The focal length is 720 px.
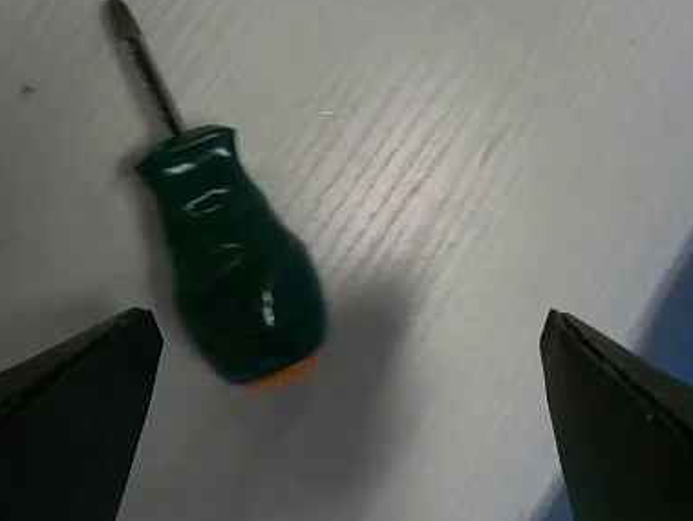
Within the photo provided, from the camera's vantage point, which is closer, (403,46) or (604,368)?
(604,368)

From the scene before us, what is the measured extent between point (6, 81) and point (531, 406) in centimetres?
16.4

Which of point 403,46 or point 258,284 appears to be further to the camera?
point 403,46

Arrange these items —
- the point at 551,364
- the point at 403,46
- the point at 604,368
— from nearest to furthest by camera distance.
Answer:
the point at 604,368, the point at 551,364, the point at 403,46

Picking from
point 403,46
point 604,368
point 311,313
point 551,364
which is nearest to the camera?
point 604,368

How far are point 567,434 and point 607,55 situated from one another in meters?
0.125

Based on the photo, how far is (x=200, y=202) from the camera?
0.160 metres

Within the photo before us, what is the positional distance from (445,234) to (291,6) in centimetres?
7.3

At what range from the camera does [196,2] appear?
18.0 centimetres

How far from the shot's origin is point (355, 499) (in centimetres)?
19.8

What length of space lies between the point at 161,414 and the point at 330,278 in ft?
0.181

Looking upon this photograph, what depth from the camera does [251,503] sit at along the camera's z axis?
0.628ft

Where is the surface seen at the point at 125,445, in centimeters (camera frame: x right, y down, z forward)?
(-4.2, 3.5, 13.7)

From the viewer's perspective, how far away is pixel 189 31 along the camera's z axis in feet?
0.590

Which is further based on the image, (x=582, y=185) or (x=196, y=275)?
(x=582, y=185)

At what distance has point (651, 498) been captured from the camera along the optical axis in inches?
3.59

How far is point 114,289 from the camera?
180 mm

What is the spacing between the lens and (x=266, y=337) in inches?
6.25

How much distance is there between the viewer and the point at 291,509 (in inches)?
7.64

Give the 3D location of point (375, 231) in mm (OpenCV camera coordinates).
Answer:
(8, -8, 194)

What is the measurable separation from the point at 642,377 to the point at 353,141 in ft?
0.354

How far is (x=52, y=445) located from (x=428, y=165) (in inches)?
4.85

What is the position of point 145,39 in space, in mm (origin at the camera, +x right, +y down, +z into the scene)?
(-50, -55, 178)
